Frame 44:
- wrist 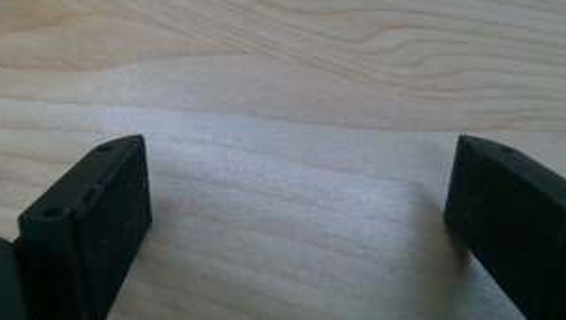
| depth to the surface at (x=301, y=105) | 5 inches |
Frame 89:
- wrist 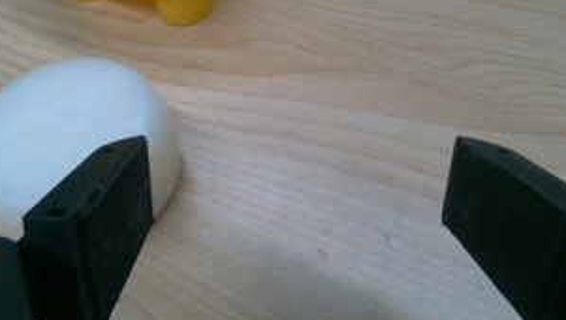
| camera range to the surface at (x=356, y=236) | 6 inches |
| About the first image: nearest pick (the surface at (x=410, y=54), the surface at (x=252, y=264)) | the surface at (x=252, y=264) |
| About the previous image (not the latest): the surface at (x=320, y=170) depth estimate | 4 inches |
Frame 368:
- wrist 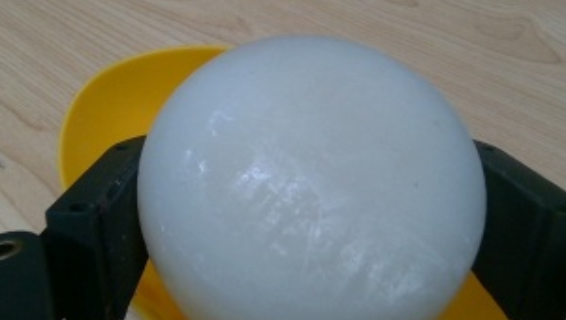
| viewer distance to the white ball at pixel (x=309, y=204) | 3 inches |
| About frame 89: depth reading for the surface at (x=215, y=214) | 6 inches |
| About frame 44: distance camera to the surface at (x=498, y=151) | 3 inches |
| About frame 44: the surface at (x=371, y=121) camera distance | 5 inches |
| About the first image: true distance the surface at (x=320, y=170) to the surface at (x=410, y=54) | 2 inches |
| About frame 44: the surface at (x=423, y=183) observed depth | 4 inches |
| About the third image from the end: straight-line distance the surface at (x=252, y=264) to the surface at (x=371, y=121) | 2 inches |
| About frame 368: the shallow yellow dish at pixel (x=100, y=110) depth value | 4 inches |
